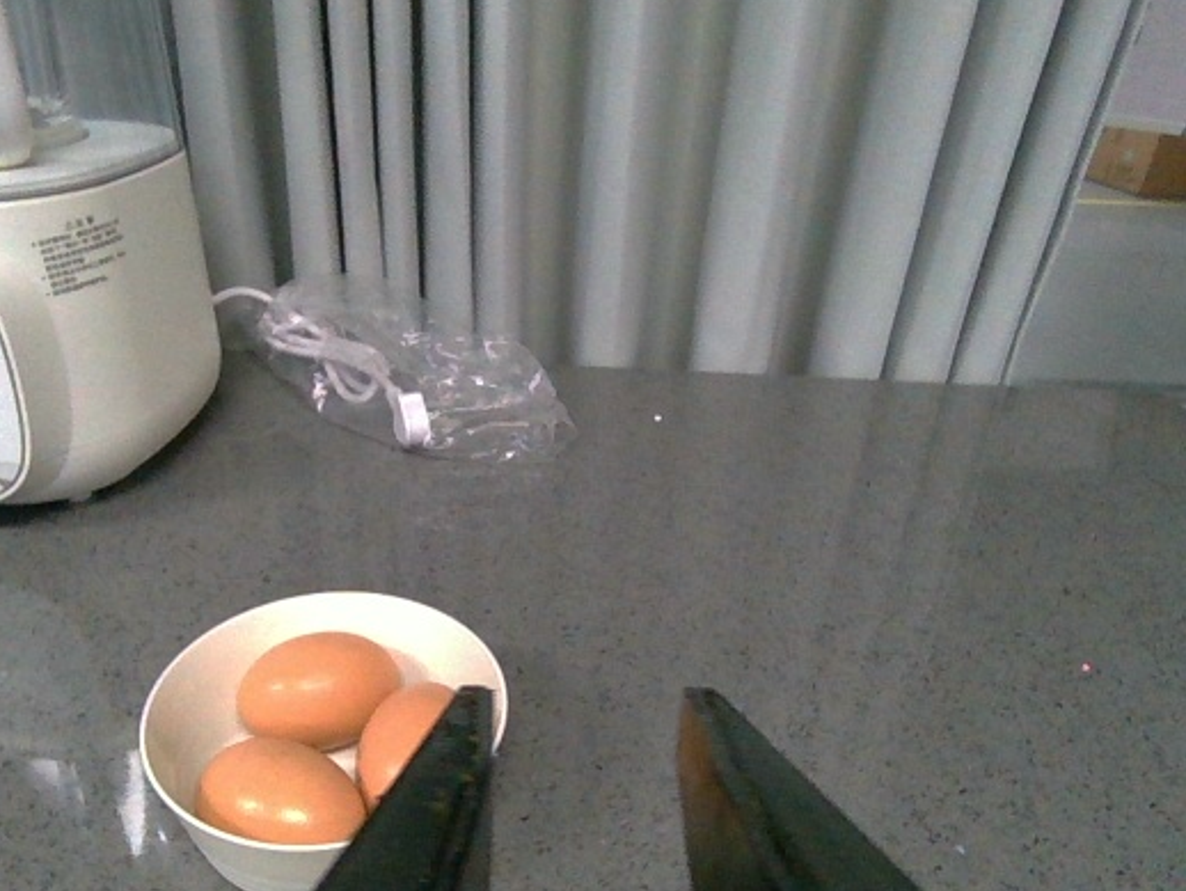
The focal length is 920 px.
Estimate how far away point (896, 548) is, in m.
0.48
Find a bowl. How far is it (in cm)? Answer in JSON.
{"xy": [188, 720], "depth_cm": 31.3}
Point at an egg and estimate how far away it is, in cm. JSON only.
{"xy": [271, 789], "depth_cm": 27.4}
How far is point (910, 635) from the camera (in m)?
0.41
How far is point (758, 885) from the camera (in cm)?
7.5
